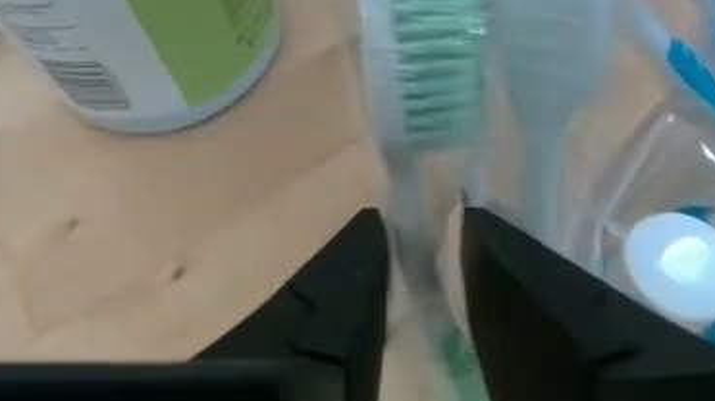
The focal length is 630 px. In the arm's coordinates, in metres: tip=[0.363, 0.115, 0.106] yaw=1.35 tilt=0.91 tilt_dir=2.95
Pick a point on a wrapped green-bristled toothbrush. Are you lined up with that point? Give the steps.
Wrapped green-bristled toothbrush: at (428, 56)
Spot straight below the gripper: (418, 233)
Error right in the picture ~ 0.002 m
Error up in the picture ~ 0.021 m
Picture right, in the arm's axes = (cos(yaw), sin(yaw)) = (cos(1.35), sin(1.35)) = (0.219, 0.976)
Picture up, in the arm's axes = (-sin(yaw), cos(yaw)) = (-0.976, 0.219)
Move = error right * picture right + error up * picture up = 0.002 * (0.219, 0.976) + 0.021 * (-0.976, 0.219) = (-0.020, 0.007) m
New position = tip + move = (0.363, 0.115) + (-0.020, 0.007) = (0.343, 0.122) m
Distance to move = sqrt((-0.020)**2 + 0.007**2) = 0.021 m
Lined up (within 0.02 m)? 0.021 >= 0.02, so no
